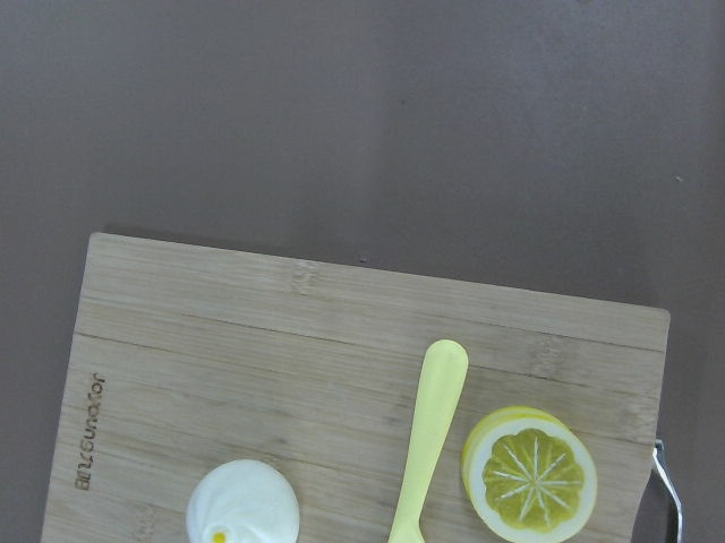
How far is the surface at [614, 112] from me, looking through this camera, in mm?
Depth: 279 mm.
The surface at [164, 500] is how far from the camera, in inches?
That's 12.0 in.
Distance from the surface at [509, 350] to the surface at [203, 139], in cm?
Around 22.5 cm.
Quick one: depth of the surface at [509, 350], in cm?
Maybe 26.8 cm.
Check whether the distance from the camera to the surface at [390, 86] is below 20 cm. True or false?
False
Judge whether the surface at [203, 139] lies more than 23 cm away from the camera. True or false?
True
